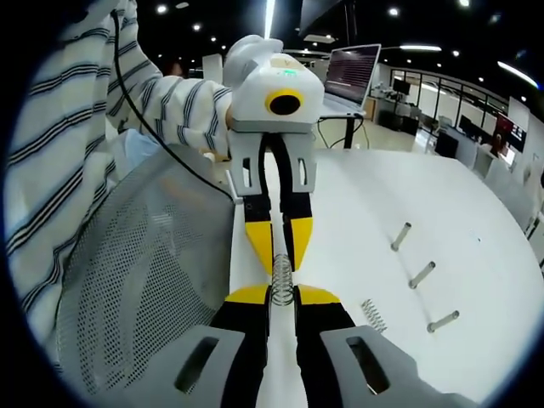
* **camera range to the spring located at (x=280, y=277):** 126 mm.
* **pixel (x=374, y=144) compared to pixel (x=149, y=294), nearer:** Pixel (x=149, y=294).
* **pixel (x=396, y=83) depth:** 2941 mm.
